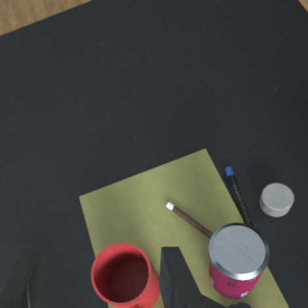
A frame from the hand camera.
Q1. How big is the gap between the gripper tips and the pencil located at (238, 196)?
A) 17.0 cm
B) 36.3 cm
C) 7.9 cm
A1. B

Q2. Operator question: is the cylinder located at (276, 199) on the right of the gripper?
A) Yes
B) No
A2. A

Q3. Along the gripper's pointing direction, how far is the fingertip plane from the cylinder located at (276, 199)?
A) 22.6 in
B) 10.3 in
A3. B

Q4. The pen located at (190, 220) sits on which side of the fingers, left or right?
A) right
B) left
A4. A

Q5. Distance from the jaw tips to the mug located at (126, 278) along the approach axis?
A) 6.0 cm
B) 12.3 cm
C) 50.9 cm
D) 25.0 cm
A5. D

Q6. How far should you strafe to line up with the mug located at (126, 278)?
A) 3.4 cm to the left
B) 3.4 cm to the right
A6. B

